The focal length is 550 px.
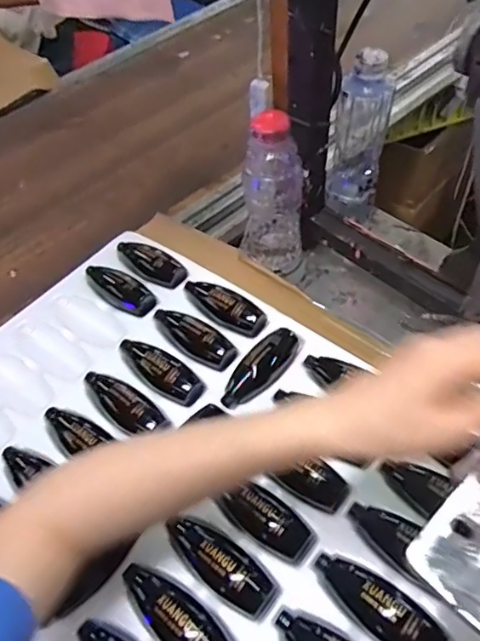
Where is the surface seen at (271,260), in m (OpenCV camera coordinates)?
(0.038, -0.074, 0.666)

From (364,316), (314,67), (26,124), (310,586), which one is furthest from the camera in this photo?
(26,124)

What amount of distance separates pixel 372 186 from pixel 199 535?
1.377 feet

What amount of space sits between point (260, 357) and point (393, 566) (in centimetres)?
21.8

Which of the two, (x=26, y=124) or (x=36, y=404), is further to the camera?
(x=26, y=124)

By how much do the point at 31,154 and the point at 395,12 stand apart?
67.8cm

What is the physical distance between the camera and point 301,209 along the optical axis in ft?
2.038

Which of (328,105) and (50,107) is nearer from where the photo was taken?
(328,105)

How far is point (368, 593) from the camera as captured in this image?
16.14 inches

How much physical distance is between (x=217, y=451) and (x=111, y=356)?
293 millimetres

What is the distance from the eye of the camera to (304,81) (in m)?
0.522

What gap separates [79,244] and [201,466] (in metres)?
0.607

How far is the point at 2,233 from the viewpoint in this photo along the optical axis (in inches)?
33.62

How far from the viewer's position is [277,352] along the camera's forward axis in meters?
0.558

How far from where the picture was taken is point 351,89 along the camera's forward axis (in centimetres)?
55.2

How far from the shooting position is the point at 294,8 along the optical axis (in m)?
0.474

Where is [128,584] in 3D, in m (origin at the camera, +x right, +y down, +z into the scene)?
(-0.091, 0.214, 0.453)

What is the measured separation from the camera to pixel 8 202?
3.008ft

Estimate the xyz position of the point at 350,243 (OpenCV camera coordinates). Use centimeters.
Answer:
(12.5, -8.7, 62.0)

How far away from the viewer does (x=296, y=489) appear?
1.583 feet

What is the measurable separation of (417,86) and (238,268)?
0.558 m

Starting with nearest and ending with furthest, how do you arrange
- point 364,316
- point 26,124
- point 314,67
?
point 314,67 < point 364,316 < point 26,124

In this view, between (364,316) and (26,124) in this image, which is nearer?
(364,316)
